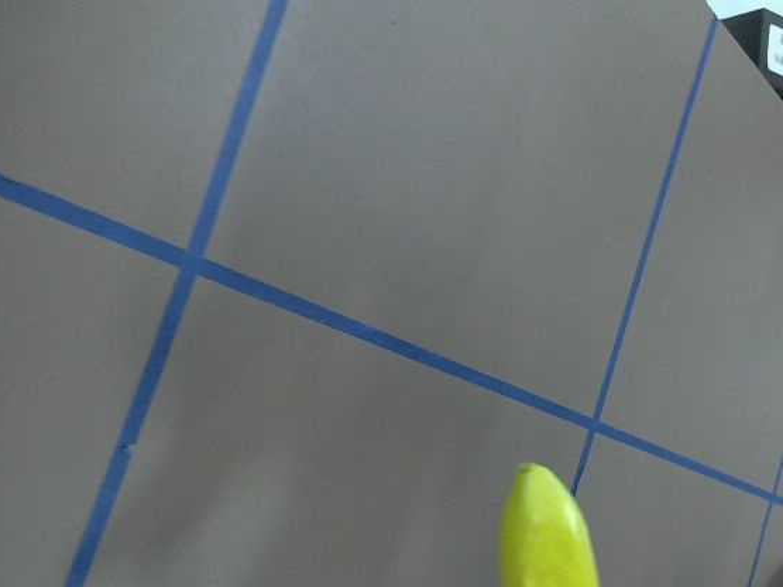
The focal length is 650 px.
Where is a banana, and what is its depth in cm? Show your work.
Location: (549, 575)
Edge pixels: (501, 574), (595, 569)
Size in pixels = √((595 - 501)² + (574 - 569)²) = 94 px
Physical size ≈ 3.5 cm
Depth = focal length × physical size / size in pixels = 650 × 3.5 / 94 = 24.2 cm
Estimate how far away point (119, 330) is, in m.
0.337
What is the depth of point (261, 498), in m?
0.396
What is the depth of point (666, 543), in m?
0.669
